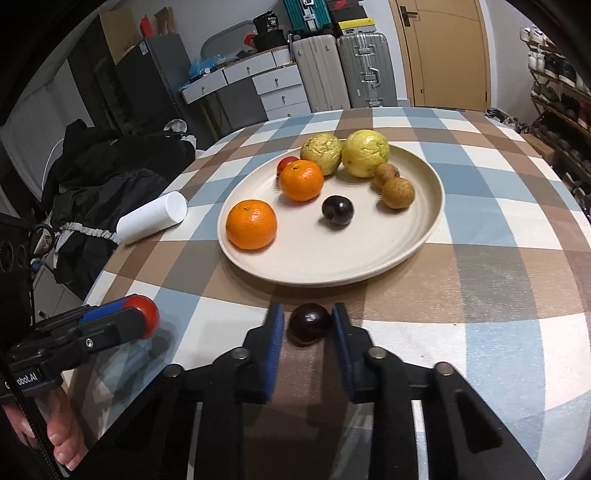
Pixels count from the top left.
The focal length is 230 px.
Prompt: Could you check if the point at (156, 114) is closer to the camera than 26 inches? Reply YES or NO.
Response: NO

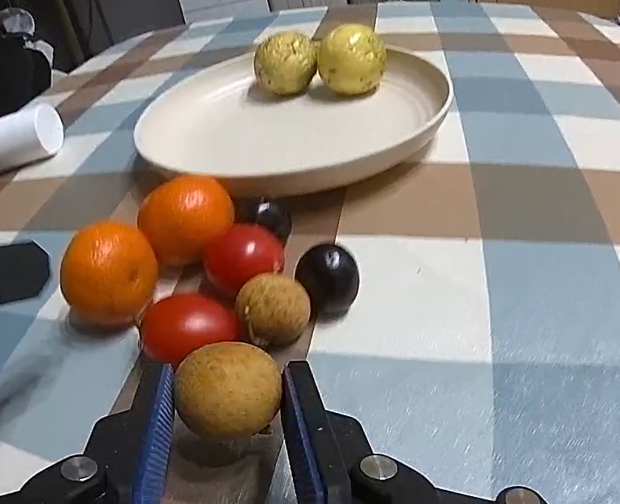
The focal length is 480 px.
Prompt: Could you check if the point at (214, 416) is closer to the camera than 2.3 inches? Reply YES or NO.
Response: NO

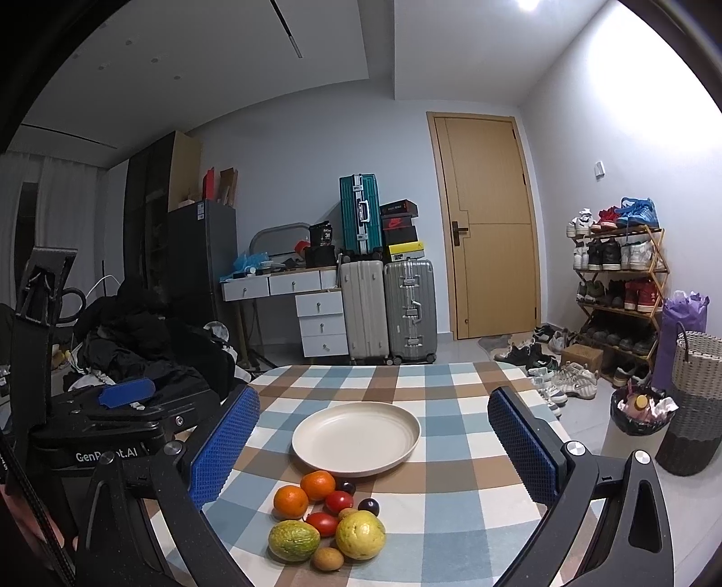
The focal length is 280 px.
Prompt: Could you check if the point at (468, 296) is closer to the camera than 50 inches? Reply YES or NO.
Response: NO

